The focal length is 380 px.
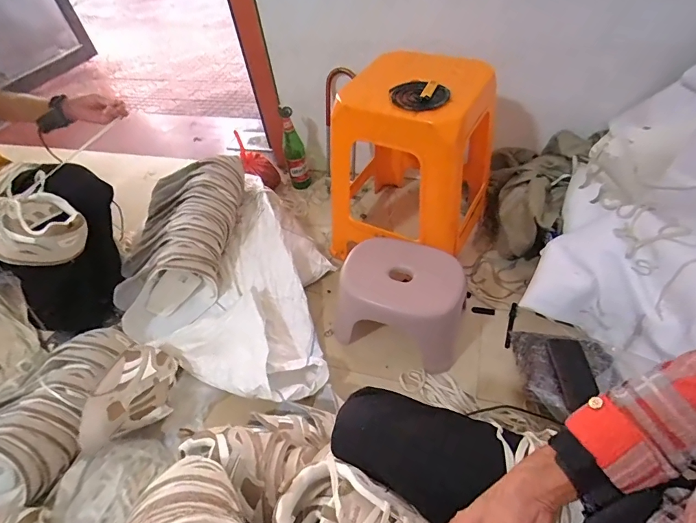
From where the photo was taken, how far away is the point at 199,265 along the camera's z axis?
96.1cm

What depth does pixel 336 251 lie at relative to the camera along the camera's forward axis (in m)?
1.175

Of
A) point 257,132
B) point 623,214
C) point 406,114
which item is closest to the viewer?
point 406,114

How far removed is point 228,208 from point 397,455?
2.728 feet

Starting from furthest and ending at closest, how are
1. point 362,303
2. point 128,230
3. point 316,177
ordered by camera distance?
point 316,177
point 128,230
point 362,303

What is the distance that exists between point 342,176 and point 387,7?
535mm

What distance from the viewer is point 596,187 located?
104.9cm

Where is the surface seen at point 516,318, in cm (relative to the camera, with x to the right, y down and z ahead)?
(43.3, 14.8, 98.3)

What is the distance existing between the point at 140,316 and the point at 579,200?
1.219 metres

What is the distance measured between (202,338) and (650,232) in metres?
1.122

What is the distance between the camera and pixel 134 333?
39.05 inches

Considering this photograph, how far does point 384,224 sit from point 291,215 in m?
0.317

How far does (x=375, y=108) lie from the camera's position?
2.601ft

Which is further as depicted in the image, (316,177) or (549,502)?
(316,177)

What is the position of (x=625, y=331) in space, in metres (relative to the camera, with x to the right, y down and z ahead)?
(0.628, 0.159, 0.866)

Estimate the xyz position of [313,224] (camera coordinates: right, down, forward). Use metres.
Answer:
(-0.119, -0.127, 1.300)

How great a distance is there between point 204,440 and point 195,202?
649mm

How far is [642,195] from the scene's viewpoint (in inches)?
40.36

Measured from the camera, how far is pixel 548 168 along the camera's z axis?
3.648 feet

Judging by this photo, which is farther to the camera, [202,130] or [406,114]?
[202,130]

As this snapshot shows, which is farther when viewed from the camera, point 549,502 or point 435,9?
point 435,9

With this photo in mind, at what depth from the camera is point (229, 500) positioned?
45.8cm

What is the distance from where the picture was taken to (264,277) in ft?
3.437
